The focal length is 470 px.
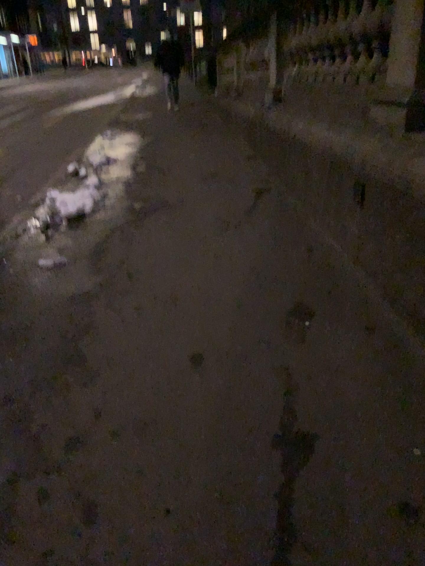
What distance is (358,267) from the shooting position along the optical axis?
2.69 meters

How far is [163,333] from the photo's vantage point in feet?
7.71

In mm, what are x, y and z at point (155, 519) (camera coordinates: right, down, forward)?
(-170, 731, 1411)

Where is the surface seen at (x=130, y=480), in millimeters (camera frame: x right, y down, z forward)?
(-271, 681, 1574)

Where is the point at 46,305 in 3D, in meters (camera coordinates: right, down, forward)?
(-0.96, 0.16, 2.72)

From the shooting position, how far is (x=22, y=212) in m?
4.06

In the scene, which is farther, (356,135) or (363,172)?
(356,135)

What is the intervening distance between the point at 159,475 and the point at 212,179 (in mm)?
3382

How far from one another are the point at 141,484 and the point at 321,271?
5.53ft

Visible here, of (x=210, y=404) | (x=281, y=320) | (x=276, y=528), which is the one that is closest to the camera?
(x=276, y=528)

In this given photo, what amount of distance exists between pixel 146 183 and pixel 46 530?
359 centimetres

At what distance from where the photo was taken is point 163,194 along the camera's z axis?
4.28 meters

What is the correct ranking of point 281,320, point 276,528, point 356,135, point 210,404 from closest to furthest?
point 276,528, point 210,404, point 281,320, point 356,135

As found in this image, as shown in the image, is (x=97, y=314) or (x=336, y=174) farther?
(x=336, y=174)

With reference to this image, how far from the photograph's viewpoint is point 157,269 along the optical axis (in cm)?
290

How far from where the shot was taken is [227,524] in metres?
1.38

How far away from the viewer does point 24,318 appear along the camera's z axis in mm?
2600

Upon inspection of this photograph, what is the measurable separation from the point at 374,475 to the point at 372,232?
1.26 metres

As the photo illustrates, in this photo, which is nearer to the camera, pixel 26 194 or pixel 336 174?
pixel 336 174

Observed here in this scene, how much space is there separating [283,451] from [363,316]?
3.29 ft

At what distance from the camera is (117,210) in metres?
3.94

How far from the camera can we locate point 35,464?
5.45 feet

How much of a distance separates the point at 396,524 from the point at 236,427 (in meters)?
0.60
